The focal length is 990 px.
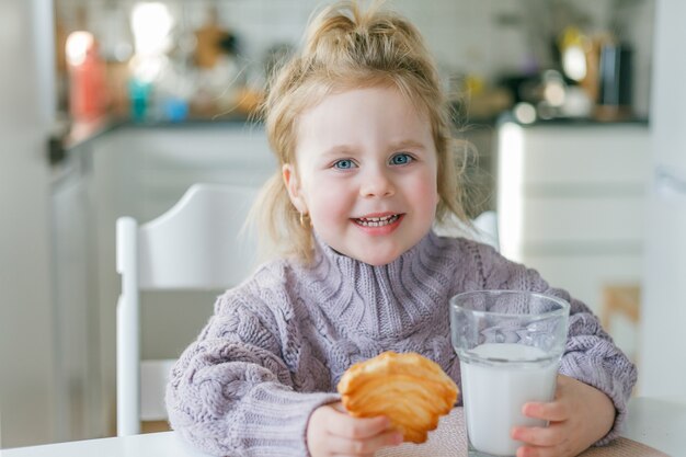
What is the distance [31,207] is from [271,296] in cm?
118

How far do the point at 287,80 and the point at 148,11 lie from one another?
119 inches

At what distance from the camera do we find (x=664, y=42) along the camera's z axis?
2516 mm

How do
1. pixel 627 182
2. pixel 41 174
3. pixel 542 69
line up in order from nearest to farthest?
pixel 41 174, pixel 627 182, pixel 542 69

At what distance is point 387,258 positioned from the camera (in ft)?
3.30

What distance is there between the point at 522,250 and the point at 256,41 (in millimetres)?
1429

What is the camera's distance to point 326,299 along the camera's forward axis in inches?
41.8

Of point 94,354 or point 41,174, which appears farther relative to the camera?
point 94,354

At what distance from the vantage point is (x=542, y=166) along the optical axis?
3355 mm

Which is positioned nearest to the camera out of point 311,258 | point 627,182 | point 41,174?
point 311,258

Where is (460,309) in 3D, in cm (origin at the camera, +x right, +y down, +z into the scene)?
(9, 6, 79)

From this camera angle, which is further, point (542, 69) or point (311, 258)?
point (542, 69)

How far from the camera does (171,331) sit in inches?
130

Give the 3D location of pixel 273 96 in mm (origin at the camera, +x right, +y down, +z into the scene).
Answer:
(-78, -147, 1106)

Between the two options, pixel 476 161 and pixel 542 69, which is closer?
pixel 476 161

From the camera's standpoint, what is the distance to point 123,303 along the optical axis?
1.22 m

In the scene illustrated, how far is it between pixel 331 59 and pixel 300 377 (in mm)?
333

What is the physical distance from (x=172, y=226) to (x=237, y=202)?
0.32 ft

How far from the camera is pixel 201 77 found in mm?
3941

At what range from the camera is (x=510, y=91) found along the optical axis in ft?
12.7

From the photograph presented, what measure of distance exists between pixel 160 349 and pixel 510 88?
1680mm

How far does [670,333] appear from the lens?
2492 millimetres

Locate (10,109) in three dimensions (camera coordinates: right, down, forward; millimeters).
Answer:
(-657, -236, 1962)
